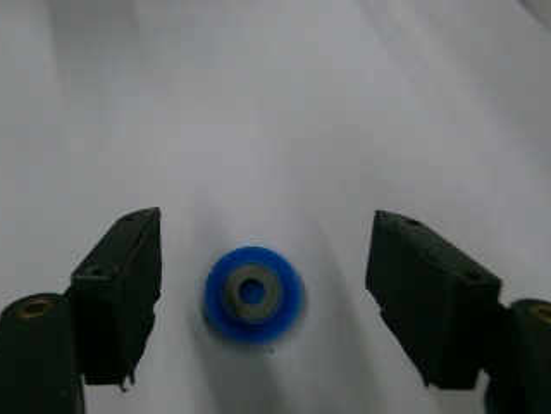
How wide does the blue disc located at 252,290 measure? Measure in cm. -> 3.0 cm.
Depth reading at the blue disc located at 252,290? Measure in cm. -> 11.8 cm.
